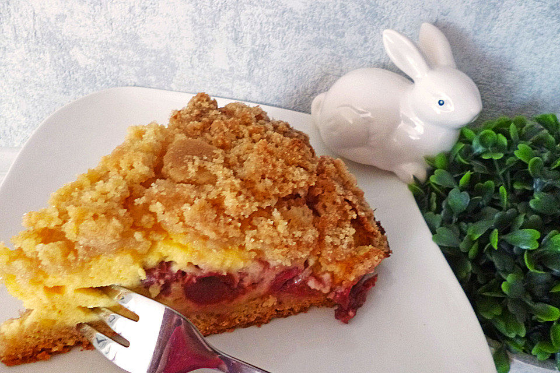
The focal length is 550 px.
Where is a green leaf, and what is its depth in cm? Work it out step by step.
Pixel: (523, 238)
Opposite edges: (501, 237), (538, 239)
Span in the image = √((538 - 501)² + (239 - 237)²) = 37 px
Actual span ≈ 1.4 cm
Depth = focal length × actual span / span in the image = 550 × 1.4 / 37 = 20.8 cm
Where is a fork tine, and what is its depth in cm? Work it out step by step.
Pixel: (130, 299)
Opposite edges: (103, 288), (164, 306)
Span in the image = √((164 - 103)² + (306 - 288)²) = 64 px
Actual span ≈ 2.2 cm
Depth = focal length × actual span / span in the image = 550 × 2.2 / 64 = 18.9 cm
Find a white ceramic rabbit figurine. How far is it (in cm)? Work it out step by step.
Pixel: (399, 106)
Opposite edges: (327, 144), (464, 73)
Span in the image = √((464 - 327)² + (144 - 73)²) = 154 px
Actual span ≈ 7.0 cm
Depth = focal length × actual span / span in the image = 550 × 7.0 / 154 = 25.0 cm
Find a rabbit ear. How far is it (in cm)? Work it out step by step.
Pixel: (405, 54)
Opposite edges: (384, 31), (423, 76)
Span in the image = √((423 - 384)² + (76 - 31)²) = 60 px
Actual span ≈ 2.6 cm
Depth = focal length × actual span / span in the image = 550 × 2.6 / 60 = 23.8 cm
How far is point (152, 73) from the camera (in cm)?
29.8
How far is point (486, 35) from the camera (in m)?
0.263
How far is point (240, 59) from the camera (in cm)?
28.7
